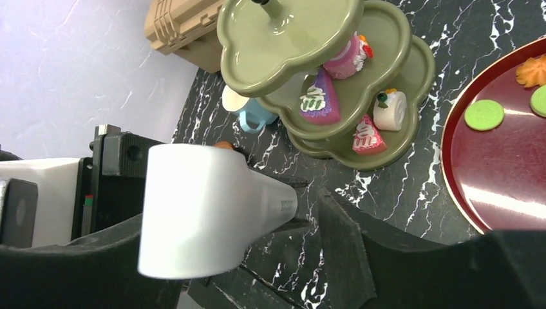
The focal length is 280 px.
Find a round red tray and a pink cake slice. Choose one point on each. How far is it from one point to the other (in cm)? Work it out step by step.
Round red tray: at (494, 160), depth: about 36.9 cm
Pink cake slice: at (368, 144), depth: about 43.9 cm
Offset in the image plane: about 14.7 cm
Depth offset = 43.9 - 36.9 = 7.0 cm
Straight-line distance = sqrt(offset in the image plane^2 + depth offset^2) = sqrt(14.7^2 + 7.0^2) = 16.3 cm
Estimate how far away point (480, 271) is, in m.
0.036
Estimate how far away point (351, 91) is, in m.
0.378
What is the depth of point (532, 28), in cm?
38.4
